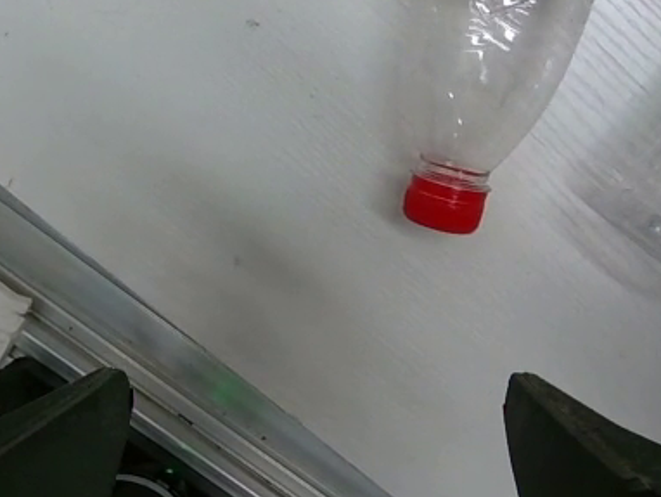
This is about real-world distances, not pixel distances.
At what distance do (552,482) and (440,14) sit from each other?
21.6cm

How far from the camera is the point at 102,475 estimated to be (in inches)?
5.21

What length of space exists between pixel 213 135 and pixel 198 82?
24 mm

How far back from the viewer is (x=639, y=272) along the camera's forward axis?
0.995ft

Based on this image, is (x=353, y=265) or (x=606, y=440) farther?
(x=353, y=265)

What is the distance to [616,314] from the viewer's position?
12.17 inches

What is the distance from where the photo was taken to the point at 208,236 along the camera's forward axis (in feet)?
1.052

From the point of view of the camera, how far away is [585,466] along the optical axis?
0.322 ft

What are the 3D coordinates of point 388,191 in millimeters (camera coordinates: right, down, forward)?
(26, -25, 307)

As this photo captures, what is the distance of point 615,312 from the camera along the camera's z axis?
0.309 meters

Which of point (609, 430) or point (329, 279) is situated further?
point (329, 279)

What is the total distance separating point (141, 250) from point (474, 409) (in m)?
0.179

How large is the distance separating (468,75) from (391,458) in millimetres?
187

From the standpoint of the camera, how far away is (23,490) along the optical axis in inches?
3.91

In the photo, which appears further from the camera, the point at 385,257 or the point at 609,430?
the point at 385,257

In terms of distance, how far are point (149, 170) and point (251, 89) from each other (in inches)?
2.37

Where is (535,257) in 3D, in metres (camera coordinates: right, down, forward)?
(0.093, 0.004, 0.307)

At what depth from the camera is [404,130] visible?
30.0 centimetres

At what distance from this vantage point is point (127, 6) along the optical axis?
11.81 inches

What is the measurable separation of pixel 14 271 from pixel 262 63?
161 millimetres

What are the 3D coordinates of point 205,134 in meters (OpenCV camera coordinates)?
(-0.056, -0.050, 0.310)
